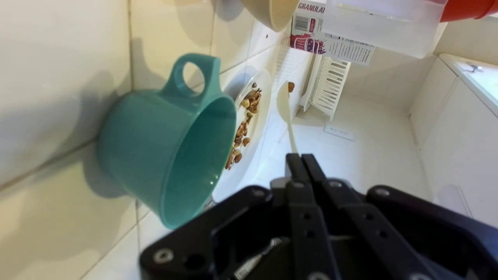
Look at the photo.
lens-to-teal cup at [144, 136] distance: 164 mm
lens-to-spot at [71, 68] distance: 148 mm
lens-to-spot at [254, 33] distance: 382 mm
lens-to-spot at [179, 134] distance: 156 mm
lens-to-spot at [235, 123] distance: 227 mm
